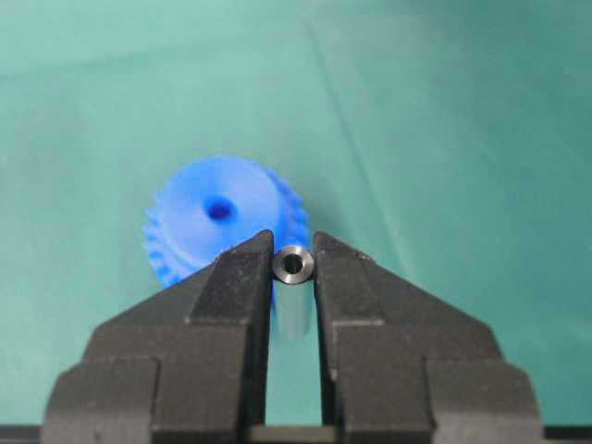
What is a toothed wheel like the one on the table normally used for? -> A toothed wheel is normally used as a gear to pass turning motion from one part of a machine to another.
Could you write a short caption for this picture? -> A dark robotic gripper holds a small shaft above a green surface, with a bright blue gear lying nearby.
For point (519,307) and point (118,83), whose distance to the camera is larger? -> Point (118,83)
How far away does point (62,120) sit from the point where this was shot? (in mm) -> Around 368 mm
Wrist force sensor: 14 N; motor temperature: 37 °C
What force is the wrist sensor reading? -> The wrist force sensor reads 14 N.
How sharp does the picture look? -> Rather soft and slightly blurry.
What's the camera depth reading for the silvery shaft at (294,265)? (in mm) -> Around 152 mm
